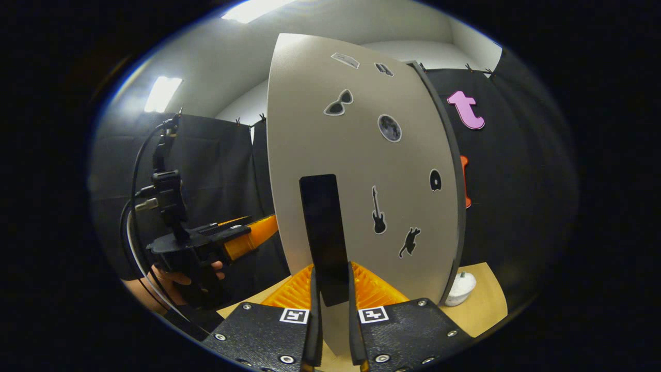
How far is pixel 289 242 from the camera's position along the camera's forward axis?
0.12 meters

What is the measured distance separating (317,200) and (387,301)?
0.320 feet

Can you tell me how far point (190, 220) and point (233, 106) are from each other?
146.8 centimetres

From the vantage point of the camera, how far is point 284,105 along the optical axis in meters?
0.13

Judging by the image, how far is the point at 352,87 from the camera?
0.15 metres

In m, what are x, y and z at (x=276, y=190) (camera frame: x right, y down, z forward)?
(-0.042, 0.000, 0.121)

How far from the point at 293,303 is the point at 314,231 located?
65 mm

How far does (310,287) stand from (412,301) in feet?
0.22

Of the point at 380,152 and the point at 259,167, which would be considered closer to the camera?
the point at 380,152

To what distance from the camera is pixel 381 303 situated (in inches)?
2.88

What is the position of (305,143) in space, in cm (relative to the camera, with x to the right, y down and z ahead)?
(-2.2, -4.3, 13.1)

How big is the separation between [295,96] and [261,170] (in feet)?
2.10

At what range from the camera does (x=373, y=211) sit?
155 mm

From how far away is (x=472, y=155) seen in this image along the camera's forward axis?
1.602ft

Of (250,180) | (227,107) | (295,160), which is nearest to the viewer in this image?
(295,160)

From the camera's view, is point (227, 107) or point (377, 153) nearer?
point (377, 153)

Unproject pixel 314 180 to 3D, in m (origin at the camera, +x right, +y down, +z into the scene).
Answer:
(-0.014, -0.009, 0.131)

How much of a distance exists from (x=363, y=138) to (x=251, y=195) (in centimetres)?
72.1

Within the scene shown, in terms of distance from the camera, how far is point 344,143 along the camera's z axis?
0.478 ft

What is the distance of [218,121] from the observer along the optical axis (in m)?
0.45

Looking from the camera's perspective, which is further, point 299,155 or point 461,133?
point 461,133

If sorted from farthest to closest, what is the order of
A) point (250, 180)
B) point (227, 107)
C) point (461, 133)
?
point (227, 107), point (250, 180), point (461, 133)

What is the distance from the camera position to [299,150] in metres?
0.13
